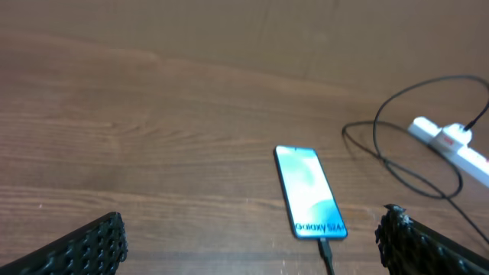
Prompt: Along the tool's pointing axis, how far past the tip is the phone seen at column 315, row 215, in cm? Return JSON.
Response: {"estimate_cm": 18.2}

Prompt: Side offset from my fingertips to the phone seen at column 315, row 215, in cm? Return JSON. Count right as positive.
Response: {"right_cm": 9.4}

